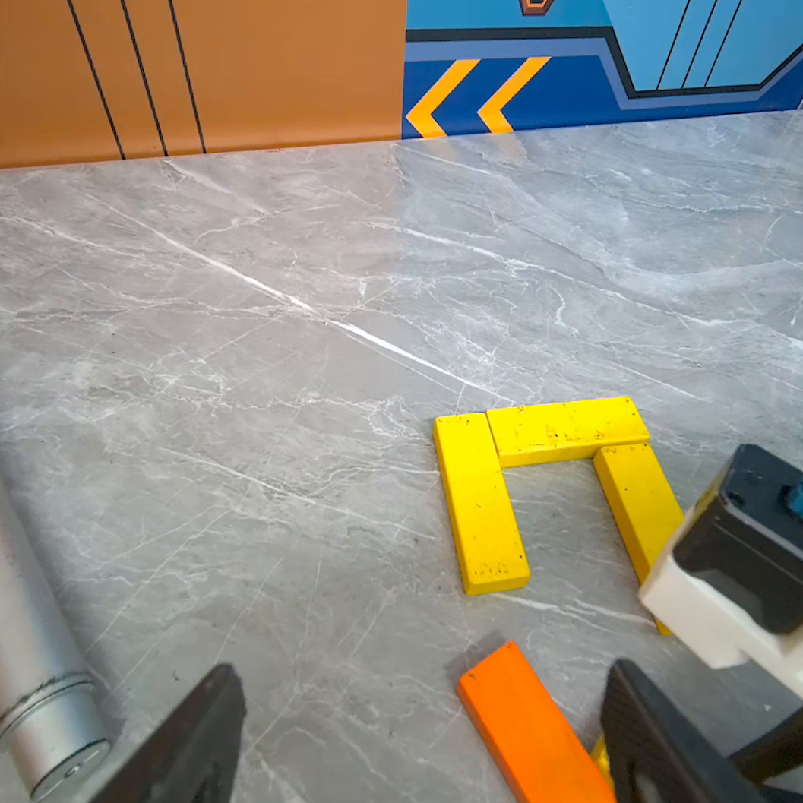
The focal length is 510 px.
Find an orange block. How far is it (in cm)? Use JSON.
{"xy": [556, 779], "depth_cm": 18.9}
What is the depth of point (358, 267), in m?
0.387
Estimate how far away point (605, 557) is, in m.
0.259
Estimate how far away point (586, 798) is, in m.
0.187
